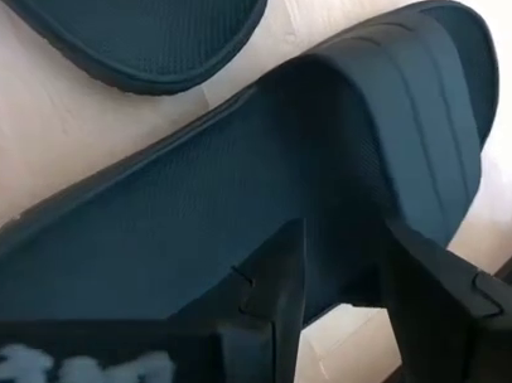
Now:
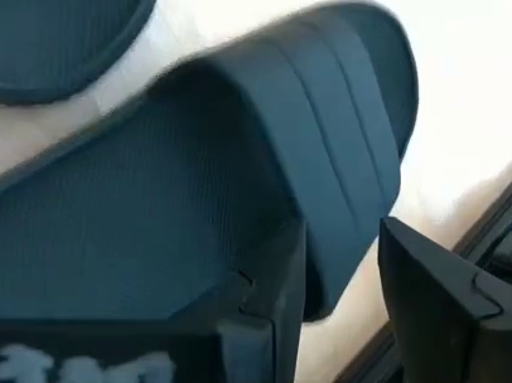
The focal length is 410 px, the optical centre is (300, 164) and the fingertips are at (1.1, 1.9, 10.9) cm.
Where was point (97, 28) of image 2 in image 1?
[216, 26]
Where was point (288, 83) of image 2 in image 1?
[391, 82]
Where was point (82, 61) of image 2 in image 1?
[203, 56]
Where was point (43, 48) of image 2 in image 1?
[173, 44]
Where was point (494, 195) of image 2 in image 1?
out of view
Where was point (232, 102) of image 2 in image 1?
[340, 95]
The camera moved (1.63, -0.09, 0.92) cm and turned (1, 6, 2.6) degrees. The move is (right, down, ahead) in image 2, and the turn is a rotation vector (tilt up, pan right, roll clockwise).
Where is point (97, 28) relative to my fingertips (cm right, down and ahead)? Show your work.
In image 1: (216, 26)
Lens distortion: small
Without the rotation = (216, 26) rotated by (-1, -6, -2.6) degrees = (165, 35)
Disparity in x = 165 - 97 = 68 px
Pixels from centre = 165 - 300 = -135 px
Depth = (focal length * move right - pixels from centre * move ahead) / disparity = (410 * 1.63 - (-135) * 0.92) / 68 = (668.3 - (-124.2)) / 68 = 792.5 / 68 = 11.7 cm
Right of the camera = (x - centre x) * depth / focal length = (97 - 300) * 11.7 / 410 = -5.8 cm
Down from the camera = (y - centre y) * depth / focal length = (28 - 164) * 11.7 / 410 = -3.9 cm
Offset = (right, down, depth) - fingertips = (-5.8, -3.9, 11.7) - (1.1, 1.9, 10.9) = (-6.9, -5.8, 0.8) cm
Is that point where the fingertips would close? no
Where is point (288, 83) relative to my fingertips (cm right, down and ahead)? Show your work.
In image 1: (391, 82)
Lens distortion: small
Without the rotation = (391, 82) rotated by (-1, -6, -2.6) degrees = (343, 88)
Disparity in x = 343 - 288 = 55 px
Pixels from centre = 343 - 300 = 43 px
Depth = (focal length * move right - pixels from centre * move ahead) / disparity = (410 * 1.63 - 43 * 0.92) / 55 = (668.3 - 39.56) / 55 = 628.74 / 55 = 11.4 cm
Right of the camera = (x - centre x) * depth / focal length = (288 - 300) * 11.4 / 410 = -0.3 cm
Down from the camera = (y - centre y) * depth / focal length = (83 - 164) * 11.4 / 410 = -2.3 cm
Offset = (right, down, depth) - fingertips = (-0.3, -2.3, 11.4) - (1.1, 1.9, 10.9) = (-1.4, -4.2, 0.5) cm
Is that point where the fingertips would close? no
